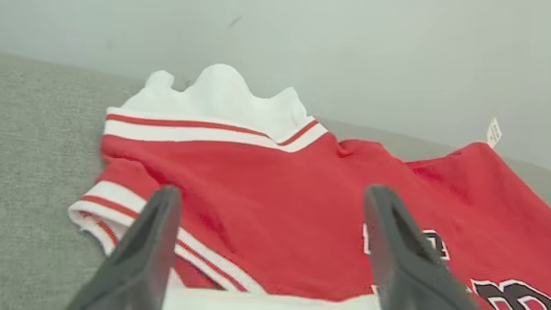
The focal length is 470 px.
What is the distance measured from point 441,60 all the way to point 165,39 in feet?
1.21

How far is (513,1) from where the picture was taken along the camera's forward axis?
24.68 inches

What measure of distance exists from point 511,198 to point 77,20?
1.378 feet

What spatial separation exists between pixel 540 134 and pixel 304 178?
69.2cm

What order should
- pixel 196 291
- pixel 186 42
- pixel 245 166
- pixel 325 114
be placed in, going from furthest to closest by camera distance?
pixel 325 114, pixel 186 42, pixel 245 166, pixel 196 291

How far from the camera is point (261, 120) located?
0.30 metres

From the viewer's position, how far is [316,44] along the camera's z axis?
1.863 ft

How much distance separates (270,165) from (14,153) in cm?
12.5

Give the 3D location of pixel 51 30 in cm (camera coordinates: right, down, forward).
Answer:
(-21.8, -12.1, 45.4)

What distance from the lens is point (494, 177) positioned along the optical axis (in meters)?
0.36

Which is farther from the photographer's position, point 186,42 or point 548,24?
point 548,24

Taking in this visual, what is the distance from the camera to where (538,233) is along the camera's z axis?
1.132ft

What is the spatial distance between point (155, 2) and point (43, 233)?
357 mm

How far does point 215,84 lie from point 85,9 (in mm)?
238

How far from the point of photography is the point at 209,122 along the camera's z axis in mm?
262

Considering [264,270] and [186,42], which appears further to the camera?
[186,42]

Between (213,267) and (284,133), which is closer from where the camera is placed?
(213,267)

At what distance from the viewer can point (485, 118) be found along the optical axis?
2.413 feet

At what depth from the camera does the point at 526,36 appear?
2.194 feet

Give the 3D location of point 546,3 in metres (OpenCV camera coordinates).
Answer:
(0.366, -0.205, 0.645)

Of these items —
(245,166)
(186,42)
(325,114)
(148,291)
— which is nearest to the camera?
(148,291)

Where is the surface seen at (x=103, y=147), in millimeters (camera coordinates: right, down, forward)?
(-80, -3, 216)

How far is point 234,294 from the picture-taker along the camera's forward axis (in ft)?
0.58
